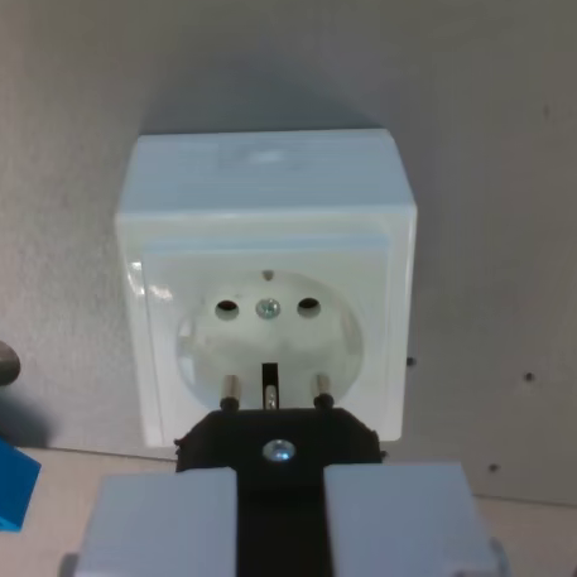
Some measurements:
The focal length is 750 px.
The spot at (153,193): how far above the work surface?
~37 mm

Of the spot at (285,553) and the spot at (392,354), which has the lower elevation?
the spot at (392,354)

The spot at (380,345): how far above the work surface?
~49 mm

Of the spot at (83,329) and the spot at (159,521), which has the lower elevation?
the spot at (83,329)

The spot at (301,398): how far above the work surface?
~43 mm

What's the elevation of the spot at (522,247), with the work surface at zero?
~0 mm

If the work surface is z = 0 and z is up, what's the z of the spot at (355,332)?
~47 mm

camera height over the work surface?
~183 mm

